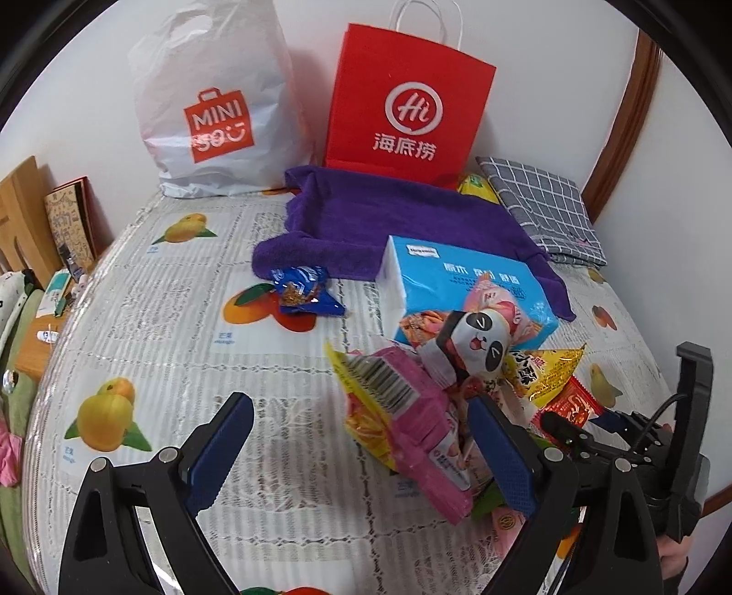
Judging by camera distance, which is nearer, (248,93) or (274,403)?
(274,403)

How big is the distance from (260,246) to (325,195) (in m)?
0.170

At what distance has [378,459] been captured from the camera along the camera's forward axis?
6.17 inches

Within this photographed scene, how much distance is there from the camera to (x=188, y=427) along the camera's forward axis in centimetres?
15.2

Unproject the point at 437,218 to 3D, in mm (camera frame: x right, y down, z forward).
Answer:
(117, -151, 397)

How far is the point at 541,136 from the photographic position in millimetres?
429

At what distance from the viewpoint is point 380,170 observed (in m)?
0.394

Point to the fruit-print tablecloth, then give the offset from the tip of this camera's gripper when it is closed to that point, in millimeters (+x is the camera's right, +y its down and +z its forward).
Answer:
[183,339], offset (-143, -17, 64)

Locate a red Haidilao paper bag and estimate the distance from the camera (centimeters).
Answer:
(407,101), 30.6 centimeters

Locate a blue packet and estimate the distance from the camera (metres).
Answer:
(304, 293), 0.229 metres

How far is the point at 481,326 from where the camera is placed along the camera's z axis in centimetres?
14.0

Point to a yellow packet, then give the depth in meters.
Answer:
[545,371], 0.188 meters

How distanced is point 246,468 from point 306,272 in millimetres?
165

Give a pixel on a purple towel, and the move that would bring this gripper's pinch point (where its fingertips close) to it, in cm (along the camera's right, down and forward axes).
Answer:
(394, 220), offset (4.6, -16.8, 23.6)

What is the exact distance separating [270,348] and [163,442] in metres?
0.110

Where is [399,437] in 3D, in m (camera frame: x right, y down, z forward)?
(0.017, 0.053, 0.116)

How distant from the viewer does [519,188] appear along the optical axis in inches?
17.72

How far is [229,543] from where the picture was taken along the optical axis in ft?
0.362

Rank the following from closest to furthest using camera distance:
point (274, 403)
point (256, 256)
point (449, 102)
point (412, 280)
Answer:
point (274, 403) → point (412, 280) → point (256, 256) → point (449, 102)

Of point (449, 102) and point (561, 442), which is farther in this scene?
point (449, 102)

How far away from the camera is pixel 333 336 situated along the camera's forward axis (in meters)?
0.227

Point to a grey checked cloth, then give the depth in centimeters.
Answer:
(545, 206), 46.2 centimeters

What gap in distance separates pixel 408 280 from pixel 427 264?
27 mm
